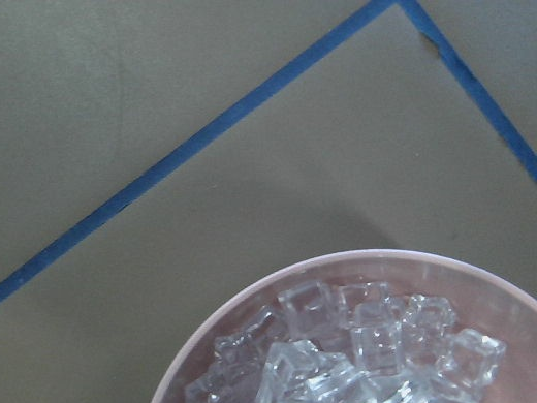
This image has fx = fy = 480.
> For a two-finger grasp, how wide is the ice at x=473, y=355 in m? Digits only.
0.025
